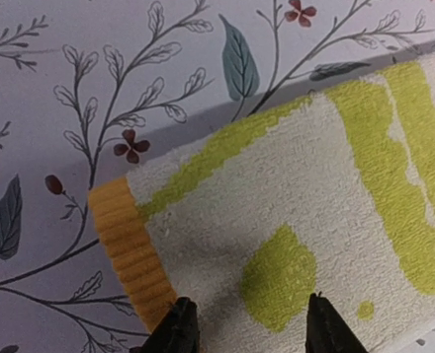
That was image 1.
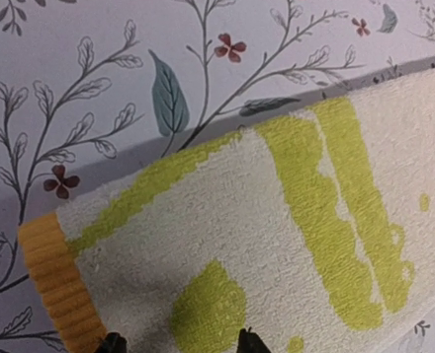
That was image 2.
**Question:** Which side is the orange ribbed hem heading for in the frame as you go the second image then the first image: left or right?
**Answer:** Right

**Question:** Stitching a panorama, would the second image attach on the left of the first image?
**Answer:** No

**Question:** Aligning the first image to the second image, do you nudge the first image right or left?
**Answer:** Left

